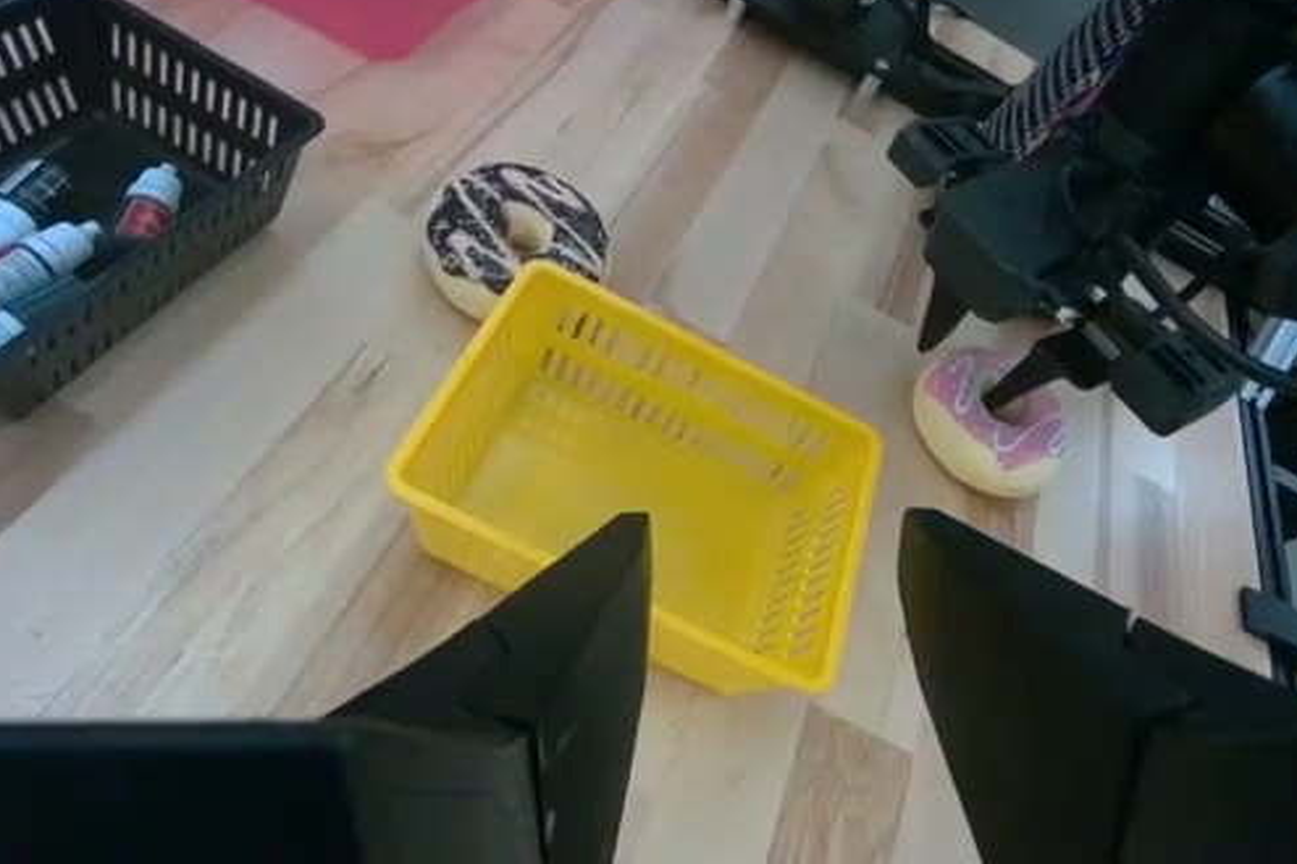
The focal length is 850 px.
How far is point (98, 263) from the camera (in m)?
0.31
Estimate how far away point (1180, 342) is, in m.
0.34
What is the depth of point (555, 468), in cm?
34.0
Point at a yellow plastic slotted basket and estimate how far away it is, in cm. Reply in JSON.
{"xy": [641, 487], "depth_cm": 35.0}
